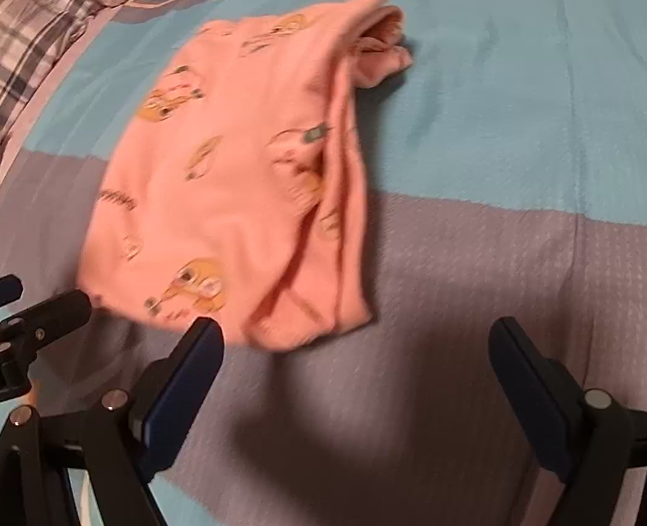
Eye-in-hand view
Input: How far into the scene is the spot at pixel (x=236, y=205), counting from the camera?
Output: It's 147 millimeters away.
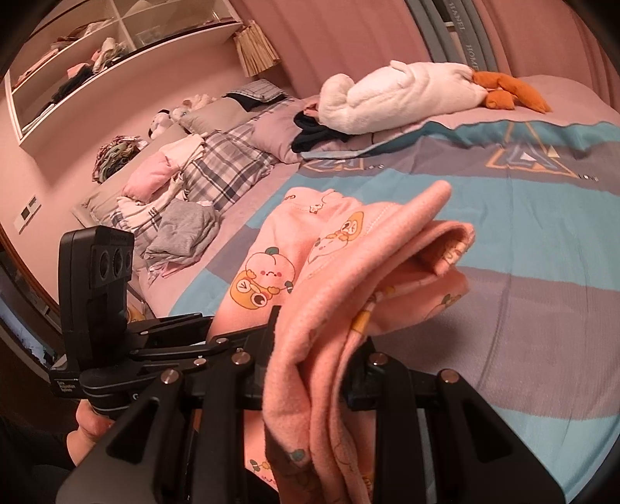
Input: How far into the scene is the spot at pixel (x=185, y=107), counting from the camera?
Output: It's 1093 millimeters away.
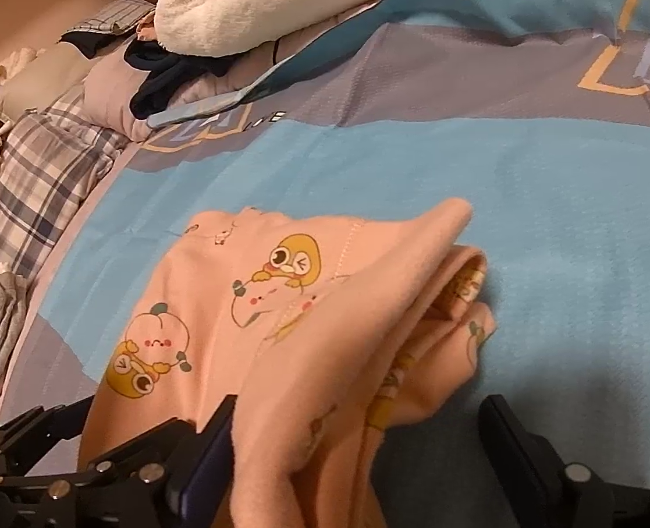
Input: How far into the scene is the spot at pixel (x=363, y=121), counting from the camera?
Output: It's 250 millimeters away.
